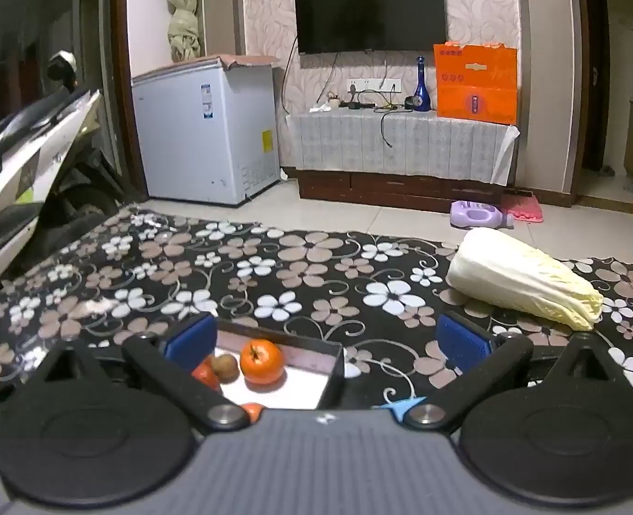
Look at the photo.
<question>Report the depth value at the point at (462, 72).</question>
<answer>4.4 feet</answer>
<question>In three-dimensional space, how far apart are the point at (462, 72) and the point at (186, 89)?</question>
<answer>4.9 feet</answer>
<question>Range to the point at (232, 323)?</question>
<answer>1.1 feet</answer>
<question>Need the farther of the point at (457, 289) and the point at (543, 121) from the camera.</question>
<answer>the point at (543, 121)</answer>
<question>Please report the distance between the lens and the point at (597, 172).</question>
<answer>7.6 feet</answer>
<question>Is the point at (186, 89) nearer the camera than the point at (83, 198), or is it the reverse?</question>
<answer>the point at (83, 198)</answer>
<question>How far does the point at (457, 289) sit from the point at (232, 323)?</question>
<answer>0.9 feet</answer>
